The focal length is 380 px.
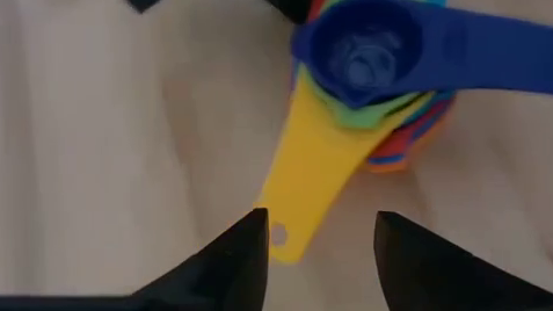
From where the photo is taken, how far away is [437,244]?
0.256 feet

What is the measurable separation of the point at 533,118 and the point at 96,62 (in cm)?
30.8

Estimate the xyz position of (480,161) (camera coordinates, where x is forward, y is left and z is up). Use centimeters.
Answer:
(21.1, -11.8, -0.4)

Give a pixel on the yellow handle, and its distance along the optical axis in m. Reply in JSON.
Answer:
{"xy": [307, 172], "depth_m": 0.161}

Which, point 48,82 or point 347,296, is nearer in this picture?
point 347,296

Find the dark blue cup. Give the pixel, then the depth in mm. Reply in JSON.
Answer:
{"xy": [365, 55], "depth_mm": 160}

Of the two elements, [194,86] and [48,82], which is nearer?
[194,86]

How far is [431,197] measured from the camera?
0.698ft

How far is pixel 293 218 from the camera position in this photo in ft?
0.532

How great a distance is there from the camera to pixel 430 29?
15.0 centimetres

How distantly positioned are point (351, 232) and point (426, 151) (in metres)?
0.066

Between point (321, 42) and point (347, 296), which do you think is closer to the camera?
point (321, 42)

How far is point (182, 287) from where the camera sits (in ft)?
0.203

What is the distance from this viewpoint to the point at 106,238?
10.10 inches

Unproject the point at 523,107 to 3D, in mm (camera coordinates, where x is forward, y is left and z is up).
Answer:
(213, -145, 28)

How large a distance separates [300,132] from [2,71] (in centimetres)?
29.3

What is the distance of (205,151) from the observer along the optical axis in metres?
0.256

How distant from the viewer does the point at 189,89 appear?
0.272 m

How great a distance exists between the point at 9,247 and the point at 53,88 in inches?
4.86
